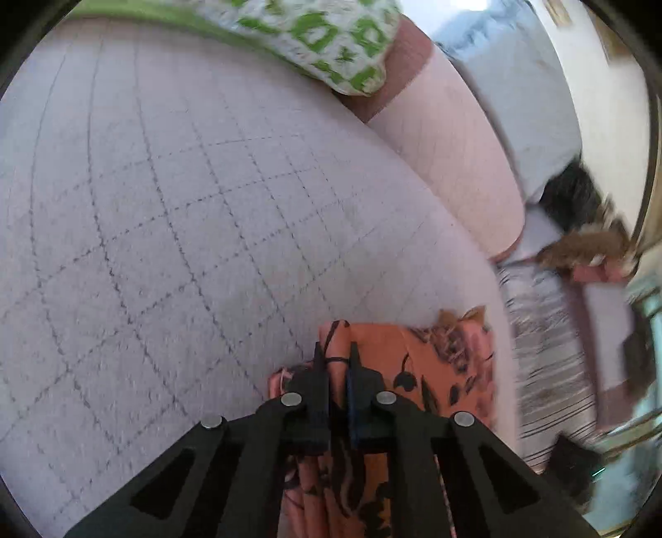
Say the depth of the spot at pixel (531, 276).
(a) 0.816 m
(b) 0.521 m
(a)
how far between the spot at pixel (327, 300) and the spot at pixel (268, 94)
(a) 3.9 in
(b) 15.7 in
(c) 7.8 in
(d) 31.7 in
(c)
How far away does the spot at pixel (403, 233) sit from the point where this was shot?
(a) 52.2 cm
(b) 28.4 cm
(b)
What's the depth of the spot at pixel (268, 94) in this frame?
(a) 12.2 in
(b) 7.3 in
(b)
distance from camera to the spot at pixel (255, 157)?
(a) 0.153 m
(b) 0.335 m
(a)
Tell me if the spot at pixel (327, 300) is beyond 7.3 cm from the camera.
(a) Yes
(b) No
(a)
